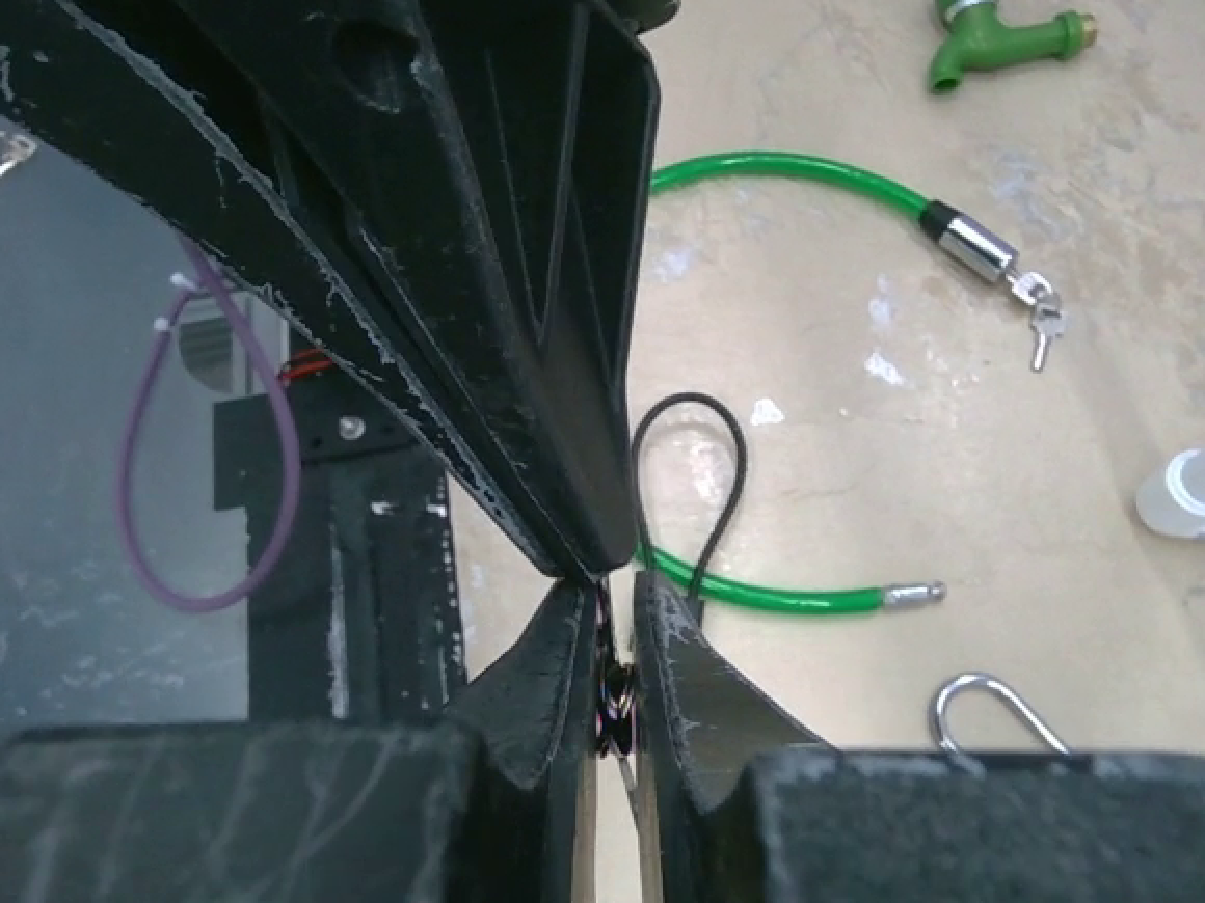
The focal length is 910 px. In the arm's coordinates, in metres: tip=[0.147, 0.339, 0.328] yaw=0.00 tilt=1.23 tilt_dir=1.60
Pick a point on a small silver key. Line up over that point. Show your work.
Small silver key: pixel (1046, 312)
Spot straight below the gripper: (619, 599)
Gap right in the picture ≈ 0.217 m
Gap up in the picture ≈ 0.233 m
Picture right, in the arm's axes = (cos(yaw), sin(yaw)) = (cos(0.00), sin(0.00)) = (1.000, 0.000)
Picture up, in the arm's axes = (-sin(yaw), cos(yaw)) = (0.000, 1.000)
Move = gap right × picture right + gap up × picture up = 0.217 × (1.000, 0.000) + 0.233 × (0.000, 1.000) = (0.217, 0.233) m
Target = tip + move = (0.147, 0.339) + (0.217, 0.233) = (0.364, 0.572) m
Length of the move = √(0.217² + 0.233²) = 0.318 m
Lined up before the move (within 0.02 m)? 0.318 ≥ 0.02, so no
